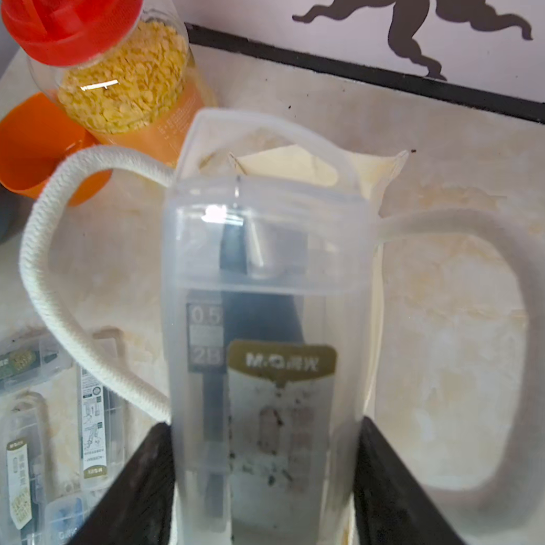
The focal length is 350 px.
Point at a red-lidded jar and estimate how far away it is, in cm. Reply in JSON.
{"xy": [96, 26], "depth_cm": 25.6}
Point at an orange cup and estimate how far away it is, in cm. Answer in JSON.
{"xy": [36, 136], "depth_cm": 43.4}
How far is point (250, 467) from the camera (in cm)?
7.5
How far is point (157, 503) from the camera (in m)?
0.082
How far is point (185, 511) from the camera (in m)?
0.084
